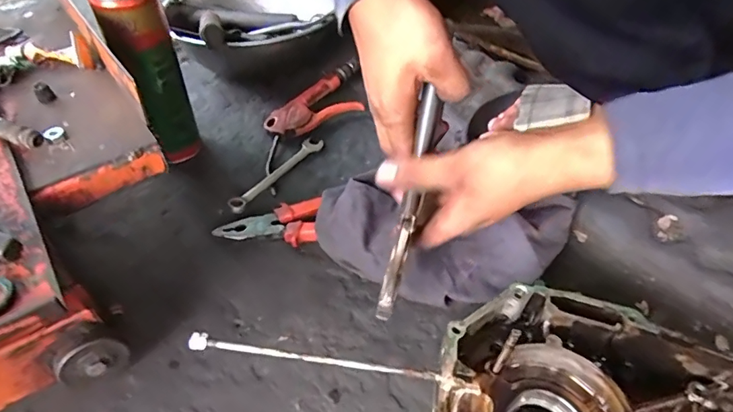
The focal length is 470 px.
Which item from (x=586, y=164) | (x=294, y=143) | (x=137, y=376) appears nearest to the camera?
(x=586, y=164)

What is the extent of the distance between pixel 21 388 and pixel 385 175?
1.041 feet

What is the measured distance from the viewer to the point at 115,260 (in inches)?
18.90

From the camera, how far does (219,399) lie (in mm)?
373

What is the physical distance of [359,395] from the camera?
0.377m

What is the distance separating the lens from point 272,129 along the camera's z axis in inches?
23.61

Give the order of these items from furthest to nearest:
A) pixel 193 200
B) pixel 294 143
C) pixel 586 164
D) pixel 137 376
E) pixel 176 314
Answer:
pixel 294 143 → pixel 193 200 → pixel 176 314 → pixel 137 376 → pixel 586 164

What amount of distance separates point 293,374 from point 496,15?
951 millimetres

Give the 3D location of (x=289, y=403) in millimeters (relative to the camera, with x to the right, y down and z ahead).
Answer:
(-61, 156, 370)

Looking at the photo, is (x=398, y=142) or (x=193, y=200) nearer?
(x=398, y=142)

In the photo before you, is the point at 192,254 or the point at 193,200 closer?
the point at 192,254

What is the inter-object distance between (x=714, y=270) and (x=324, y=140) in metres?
0.430

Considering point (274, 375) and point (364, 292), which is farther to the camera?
point (364, 292)

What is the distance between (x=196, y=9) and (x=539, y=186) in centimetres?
63.5

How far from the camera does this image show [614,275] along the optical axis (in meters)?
0.453

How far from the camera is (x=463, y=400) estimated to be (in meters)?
0.323

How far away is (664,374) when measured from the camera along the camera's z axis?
36.3 centimetres

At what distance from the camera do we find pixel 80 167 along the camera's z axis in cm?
32.0

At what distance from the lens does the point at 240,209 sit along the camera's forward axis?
0.498 meters

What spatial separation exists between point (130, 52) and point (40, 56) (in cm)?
8.0

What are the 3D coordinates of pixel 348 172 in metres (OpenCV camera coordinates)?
(-0.022, -0.040, 0.569)

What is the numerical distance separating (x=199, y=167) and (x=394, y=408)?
1.190ft

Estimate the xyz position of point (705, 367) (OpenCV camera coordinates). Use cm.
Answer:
(24.0, 11.4, 33.9)
